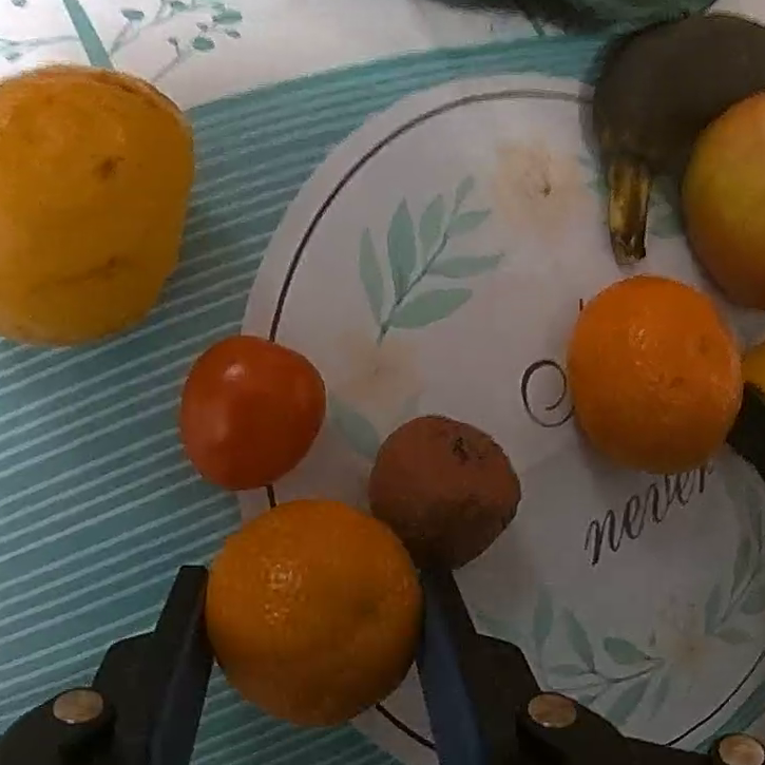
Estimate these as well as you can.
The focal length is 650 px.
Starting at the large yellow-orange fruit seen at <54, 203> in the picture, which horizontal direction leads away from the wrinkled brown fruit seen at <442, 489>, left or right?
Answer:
Left
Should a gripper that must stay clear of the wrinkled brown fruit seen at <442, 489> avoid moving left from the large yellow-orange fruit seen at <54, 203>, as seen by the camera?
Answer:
No
